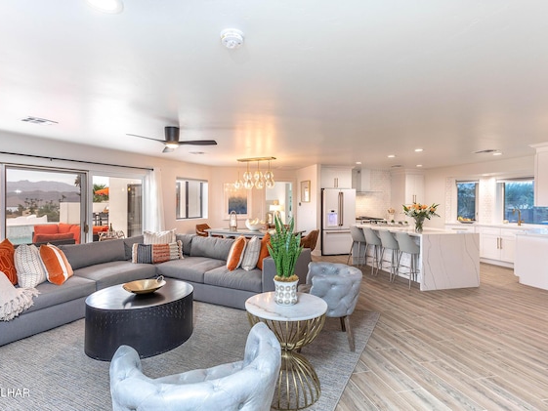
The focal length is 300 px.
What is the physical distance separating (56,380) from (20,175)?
13.0ft

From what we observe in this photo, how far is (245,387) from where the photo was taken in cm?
112

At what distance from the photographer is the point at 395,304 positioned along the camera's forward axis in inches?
173

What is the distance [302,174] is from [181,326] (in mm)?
6595

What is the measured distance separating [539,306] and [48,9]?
6190 mm

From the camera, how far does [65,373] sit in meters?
2.56

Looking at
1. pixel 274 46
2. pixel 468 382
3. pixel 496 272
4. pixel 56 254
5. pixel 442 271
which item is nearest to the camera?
pixel 274 46

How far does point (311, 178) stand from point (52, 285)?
628 centimetres

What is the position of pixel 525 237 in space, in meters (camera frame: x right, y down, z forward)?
(4.51, 0.58, 5.46)

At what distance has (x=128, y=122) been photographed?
4.02 meters

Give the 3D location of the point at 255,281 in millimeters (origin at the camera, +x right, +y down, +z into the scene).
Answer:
(-246, 1004, 4016)

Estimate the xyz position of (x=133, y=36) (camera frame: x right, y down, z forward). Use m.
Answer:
(-0.89, -1.07, 1.92)

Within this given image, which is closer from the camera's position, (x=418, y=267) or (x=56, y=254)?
(x=56, y=254)

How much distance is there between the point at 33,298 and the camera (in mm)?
3230

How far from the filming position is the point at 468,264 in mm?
5284

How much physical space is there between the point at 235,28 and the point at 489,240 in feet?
26.0

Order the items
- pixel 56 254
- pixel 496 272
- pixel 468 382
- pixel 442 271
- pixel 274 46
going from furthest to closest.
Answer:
pixel 496 272 → pixel 442 271 → pixel 56 254 → pixel 468 382 → pixel 274 46

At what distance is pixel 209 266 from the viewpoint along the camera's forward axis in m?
4.65

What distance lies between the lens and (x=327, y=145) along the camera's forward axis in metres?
5.57

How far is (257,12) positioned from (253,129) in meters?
2.65

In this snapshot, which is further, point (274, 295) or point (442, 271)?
point (442, 271)

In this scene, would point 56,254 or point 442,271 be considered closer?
point 56,254

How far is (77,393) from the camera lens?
2.28 m
